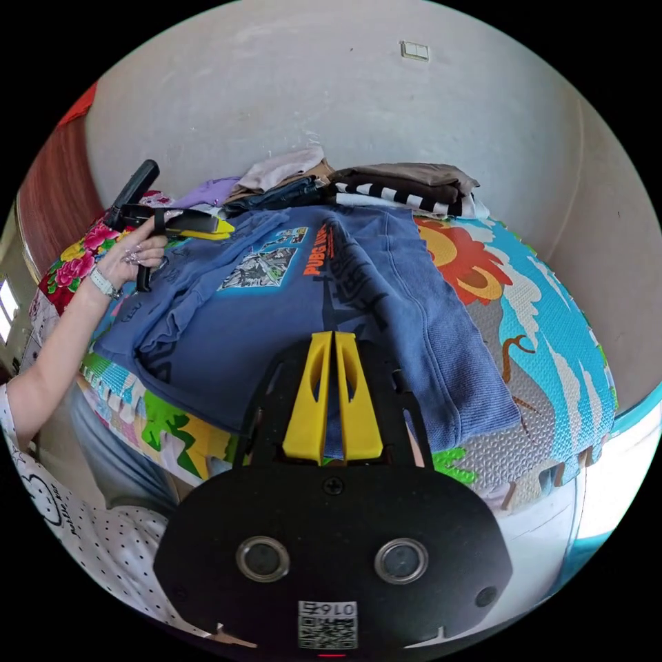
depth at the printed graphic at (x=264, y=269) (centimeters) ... 28
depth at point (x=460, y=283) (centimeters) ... 22
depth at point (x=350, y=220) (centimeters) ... 35
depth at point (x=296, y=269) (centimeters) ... 27
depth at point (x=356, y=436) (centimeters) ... 6
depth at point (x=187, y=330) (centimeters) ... 22
